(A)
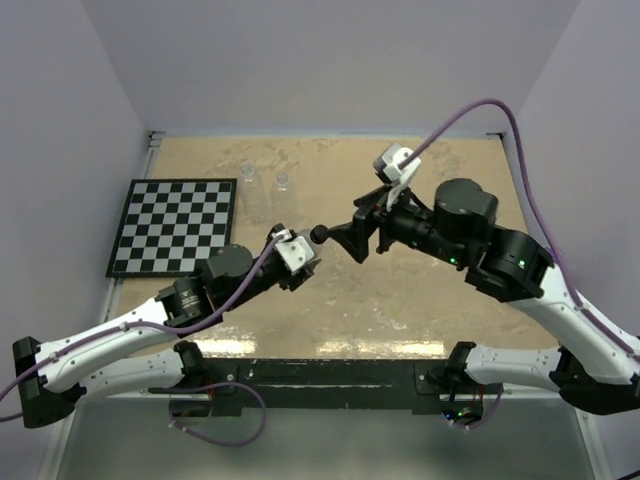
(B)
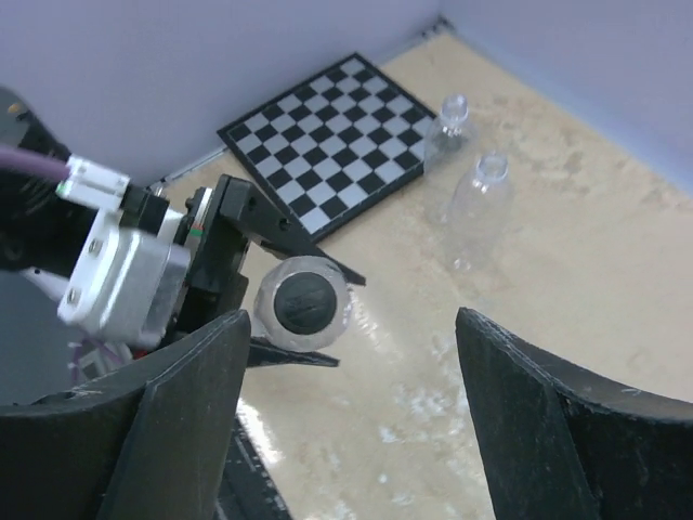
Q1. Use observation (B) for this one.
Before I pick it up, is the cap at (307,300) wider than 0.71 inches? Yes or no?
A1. Yes.

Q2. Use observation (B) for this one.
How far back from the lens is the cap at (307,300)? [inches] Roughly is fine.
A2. 9 inches.

